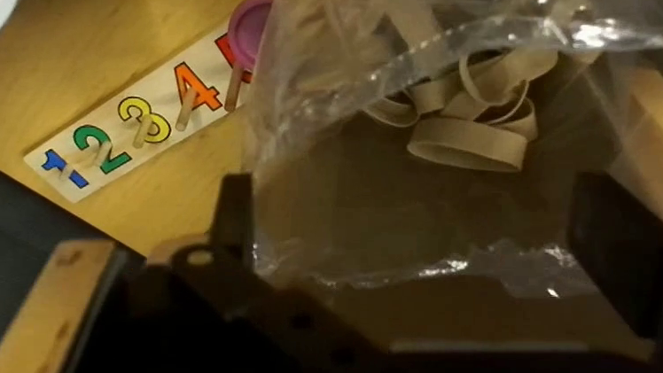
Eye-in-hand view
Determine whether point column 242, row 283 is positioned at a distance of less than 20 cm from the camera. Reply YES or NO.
YES
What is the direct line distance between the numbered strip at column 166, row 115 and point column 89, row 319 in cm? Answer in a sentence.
A string stretched from the numbered strip at column 166, row 115 to point column 89, row 319 would measure 35.6 cm.
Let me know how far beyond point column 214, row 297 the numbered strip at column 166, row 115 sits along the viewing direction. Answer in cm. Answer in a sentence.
The depth of the numbered strip at column 166, row 115 minus the depth of point column 214, row 297 comes out to 33.6 cm.
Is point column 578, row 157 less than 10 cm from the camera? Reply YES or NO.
NO
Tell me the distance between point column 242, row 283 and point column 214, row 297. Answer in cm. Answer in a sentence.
The vector from point column 242, row 283 to point column 214, row 297 has a length of 0.6 cm.
